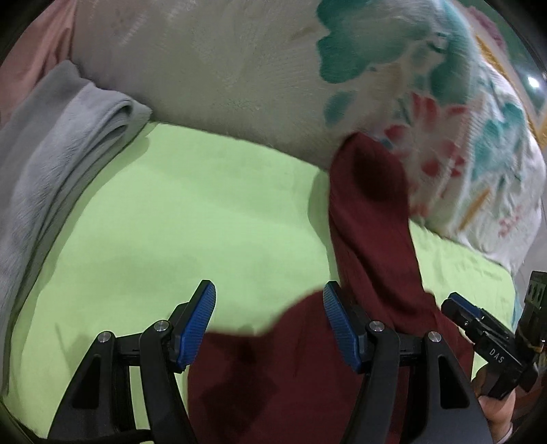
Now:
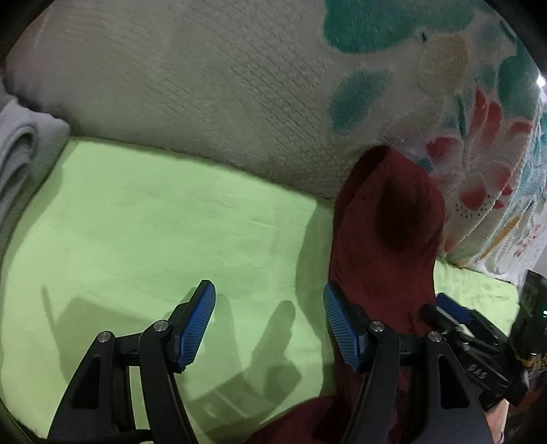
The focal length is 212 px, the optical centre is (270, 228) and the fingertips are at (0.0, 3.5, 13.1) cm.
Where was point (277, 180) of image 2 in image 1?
[294, 156]
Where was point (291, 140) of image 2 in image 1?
[302, 131]
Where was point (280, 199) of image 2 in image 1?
[295, 171]
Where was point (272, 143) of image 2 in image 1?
[291, 132]
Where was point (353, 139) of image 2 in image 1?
[338, 129]
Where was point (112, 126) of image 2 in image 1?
[181, 115]
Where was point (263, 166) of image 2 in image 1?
[285, 147]
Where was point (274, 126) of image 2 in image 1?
[292, 122]
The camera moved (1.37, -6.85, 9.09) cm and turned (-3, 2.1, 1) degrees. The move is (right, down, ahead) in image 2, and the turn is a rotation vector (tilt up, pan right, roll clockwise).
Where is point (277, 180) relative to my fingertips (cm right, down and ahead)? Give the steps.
In image 1: (294, 156)
Lens distortion: too large to triangulate
Depth by eye ~ 16.3 cm
Right of the camera = (x - centre x) * depth / focal length = (277 - 270) * 16.3 / 212 = 0.5 cm
Down from the camera = (y - centre y) * depth / focal length = (180 - 228) * 16.3 / 212 = -3.7 cm
Offset = (right, down, depth) - fingertips = (0.5, -3.7, 16.3) - (0.0, 3.5, 13.1) = (0.5, -7.2, 3.2) cm
Would the fingertips close on that exact spot? no
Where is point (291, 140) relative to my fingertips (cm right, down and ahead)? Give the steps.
In image 1: (302, 131)
Lens distortion: too large to triangulate
Depth by eye ~ 13.3 cm
Right of the camera ~ 1.4 cm
Down from the camera ~ -5.9 cm
Offset = (right, down, depth) - fingertips = (1.4, -5.9, 13.3) - (0.0, 3.5, 13.1) = (1.4, -9.4, 0.2) cm
Would the fingertips close on that exact spot? no
